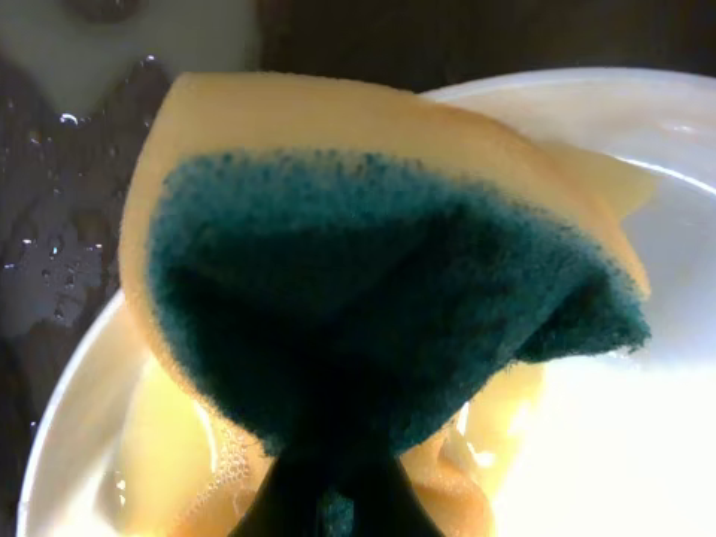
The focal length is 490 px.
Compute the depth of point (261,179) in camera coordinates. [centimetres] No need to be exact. In camera coordinates, point (261,179) has a depth of 7 cm.
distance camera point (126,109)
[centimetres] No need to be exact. The estimated depth of point (126,109) from the camera is 8 cm.
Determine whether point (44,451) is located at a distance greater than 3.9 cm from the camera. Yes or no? Yes.
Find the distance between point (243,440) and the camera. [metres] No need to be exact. Looking through the camera, point (243,440) is about 0.09 m away.
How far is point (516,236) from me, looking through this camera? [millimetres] From the viewpoint of this photo, point (516,236) is 78 mm away.
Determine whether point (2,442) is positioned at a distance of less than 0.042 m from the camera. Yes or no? No.
